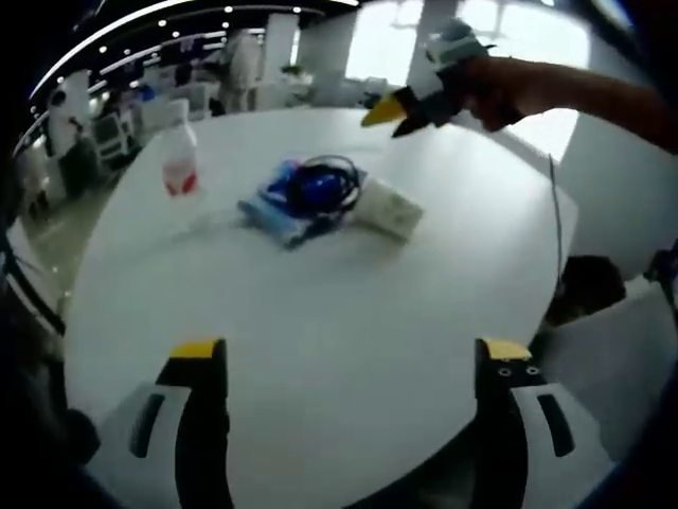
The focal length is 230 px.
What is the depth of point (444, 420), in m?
0.145
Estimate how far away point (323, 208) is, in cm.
29.2
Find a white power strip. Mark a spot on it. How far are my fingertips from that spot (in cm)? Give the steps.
Where the fingertips would meet: at (343, 336), depth: about 12.4 cm
White power strip: at (382, 207), depth: about 28.4 cm
Forward = object depth - fingertip depth = 28.4 - 12.4 = 16.0 cm
Right of the fingertips: about 4.7 cm
Down from the fingertips: about -10.5 cm
Distance = sqrt(forward^2 + right^2 + down^2) = sqrt(16.0^2 + 4.7^2 + (-10.5)^2) = 19.7 cm
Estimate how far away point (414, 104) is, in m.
0.189
